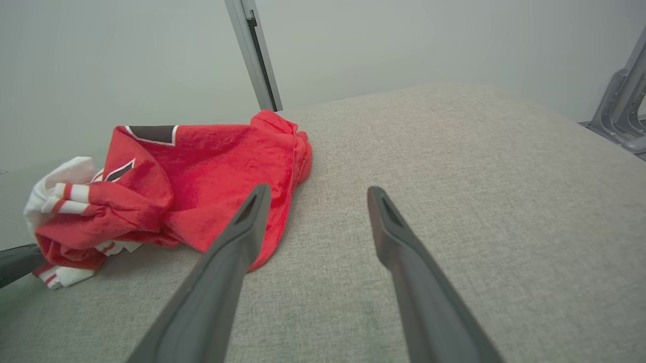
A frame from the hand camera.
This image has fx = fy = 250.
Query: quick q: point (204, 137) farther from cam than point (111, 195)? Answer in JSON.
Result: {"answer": true}
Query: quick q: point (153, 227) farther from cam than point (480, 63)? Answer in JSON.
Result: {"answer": false}
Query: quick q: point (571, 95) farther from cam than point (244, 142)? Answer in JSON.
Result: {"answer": true}
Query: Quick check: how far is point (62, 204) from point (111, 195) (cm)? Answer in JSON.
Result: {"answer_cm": 2.7}
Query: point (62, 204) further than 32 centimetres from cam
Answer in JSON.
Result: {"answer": false}
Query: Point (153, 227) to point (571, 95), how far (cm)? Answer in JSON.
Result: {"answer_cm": 107.4}
